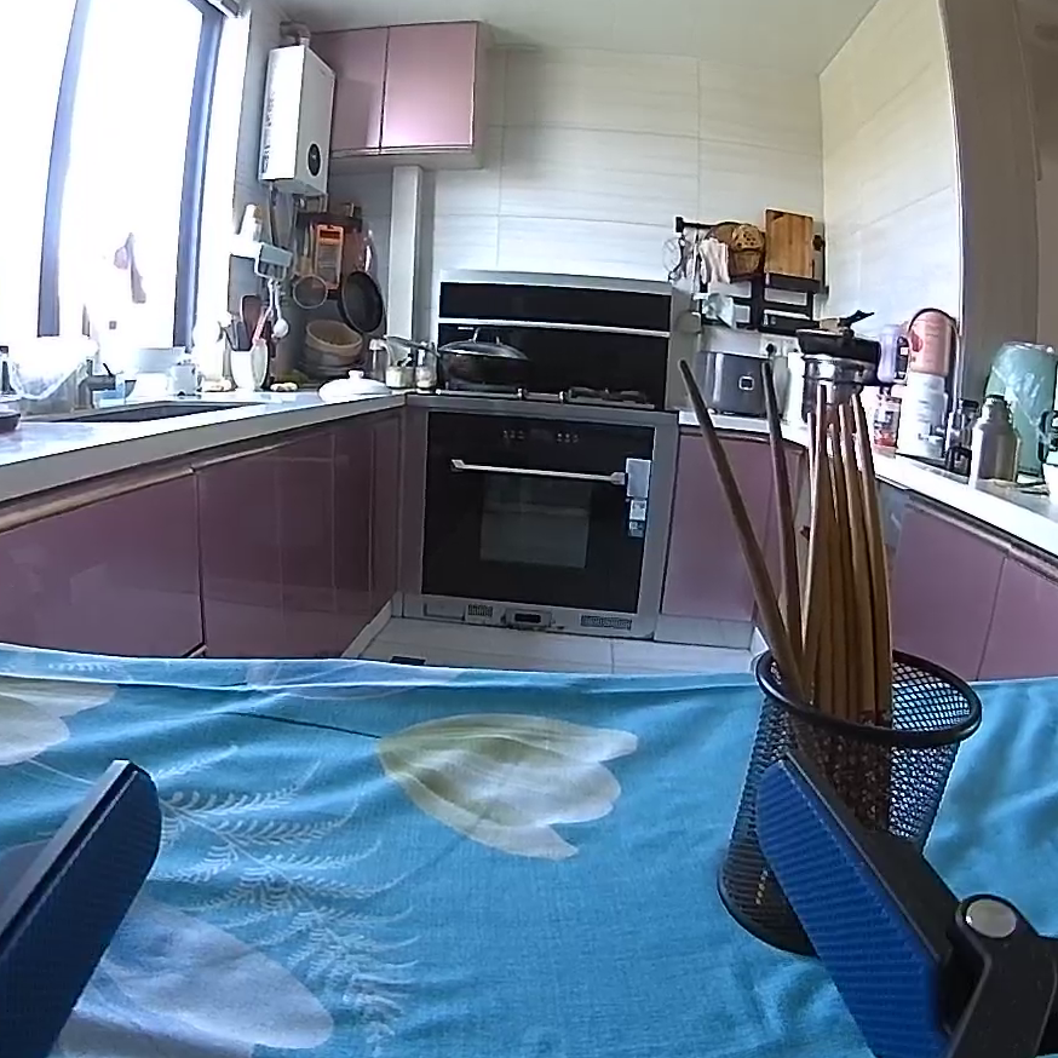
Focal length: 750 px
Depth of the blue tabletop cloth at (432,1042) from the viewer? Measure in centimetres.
19.5 cm

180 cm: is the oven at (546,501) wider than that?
No

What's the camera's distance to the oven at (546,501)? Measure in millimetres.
2482 mm

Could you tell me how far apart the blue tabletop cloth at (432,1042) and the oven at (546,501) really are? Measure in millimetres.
2330 mm

